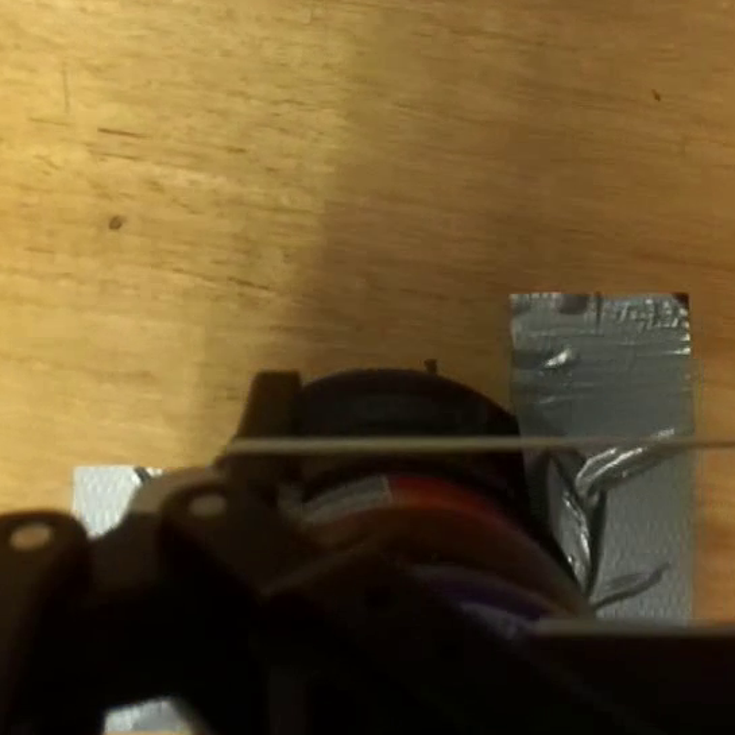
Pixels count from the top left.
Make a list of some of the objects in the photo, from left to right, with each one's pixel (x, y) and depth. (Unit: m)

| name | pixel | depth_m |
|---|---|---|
| silver duct tape | [101, 495] | 0.264 |
| silver duct tape | [622, 519] | 0.266 |

